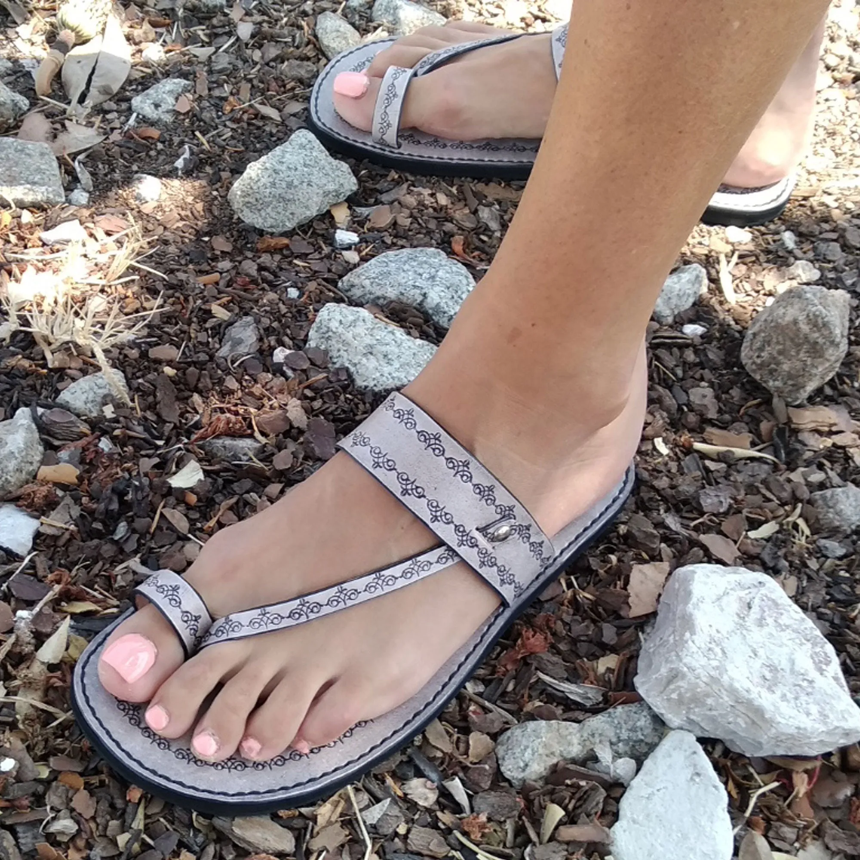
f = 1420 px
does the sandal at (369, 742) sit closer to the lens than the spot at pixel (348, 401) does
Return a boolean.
True
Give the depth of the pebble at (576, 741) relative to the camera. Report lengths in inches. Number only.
21.2
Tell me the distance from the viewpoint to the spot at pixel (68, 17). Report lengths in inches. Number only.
31.4
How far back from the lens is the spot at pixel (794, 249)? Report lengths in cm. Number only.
75.1
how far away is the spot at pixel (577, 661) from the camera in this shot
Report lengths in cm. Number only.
57.0
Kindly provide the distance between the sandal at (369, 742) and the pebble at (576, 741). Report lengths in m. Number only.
0.079
